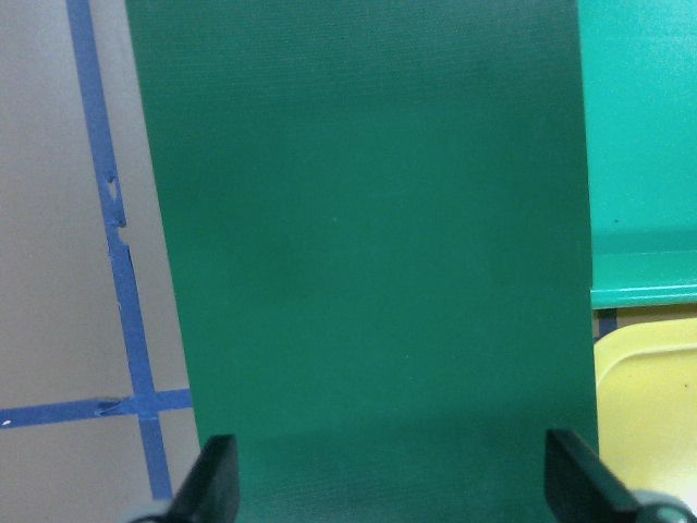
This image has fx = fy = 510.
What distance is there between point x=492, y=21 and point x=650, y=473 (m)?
0.251 m
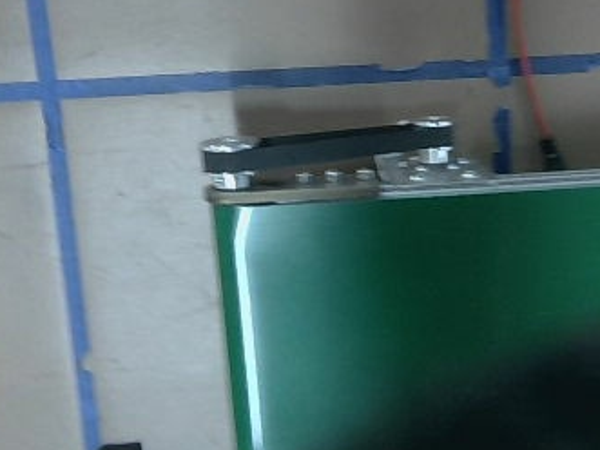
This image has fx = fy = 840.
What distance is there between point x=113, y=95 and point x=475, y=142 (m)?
0.197 m
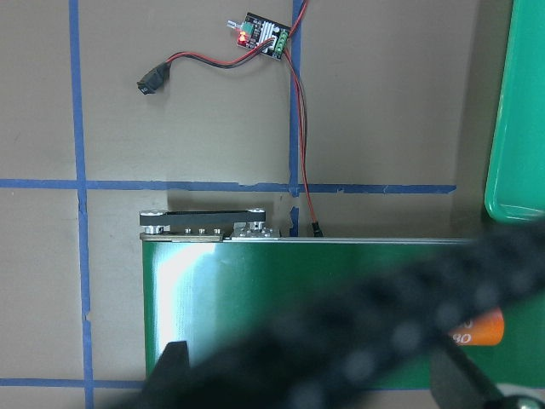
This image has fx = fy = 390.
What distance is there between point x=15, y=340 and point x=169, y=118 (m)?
0.319 m
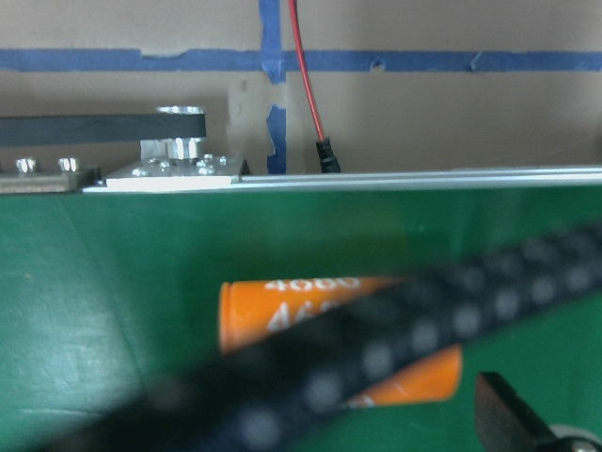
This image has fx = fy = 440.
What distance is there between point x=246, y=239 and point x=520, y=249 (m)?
0.099 m
